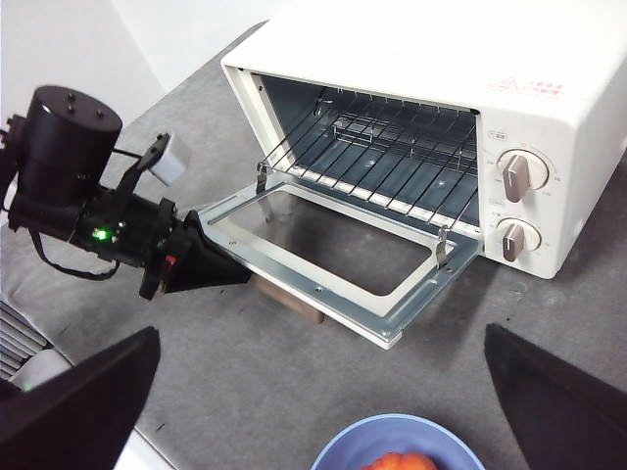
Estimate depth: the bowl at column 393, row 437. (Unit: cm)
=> 34.2
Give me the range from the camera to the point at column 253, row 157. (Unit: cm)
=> 69.1
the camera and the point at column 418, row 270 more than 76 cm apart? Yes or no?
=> No.
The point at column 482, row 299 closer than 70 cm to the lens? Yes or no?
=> Yes.
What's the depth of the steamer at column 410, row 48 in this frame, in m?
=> 0.375
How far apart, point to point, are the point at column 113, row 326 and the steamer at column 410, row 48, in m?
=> 0.457
